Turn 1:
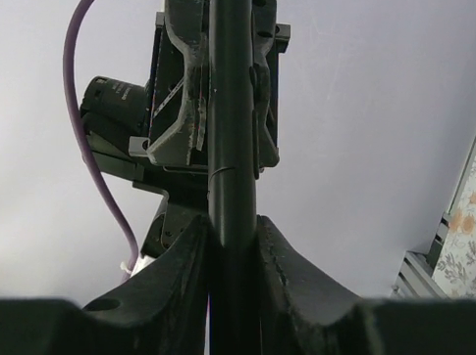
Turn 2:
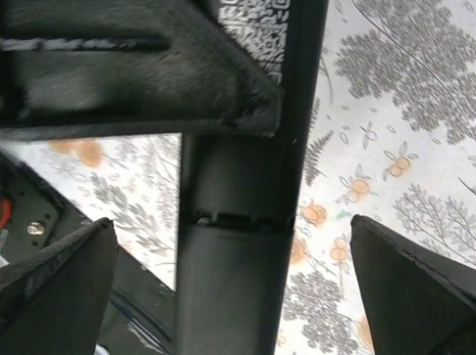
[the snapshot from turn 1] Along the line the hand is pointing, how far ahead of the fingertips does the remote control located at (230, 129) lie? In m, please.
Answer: I'd say 0.006 meters.
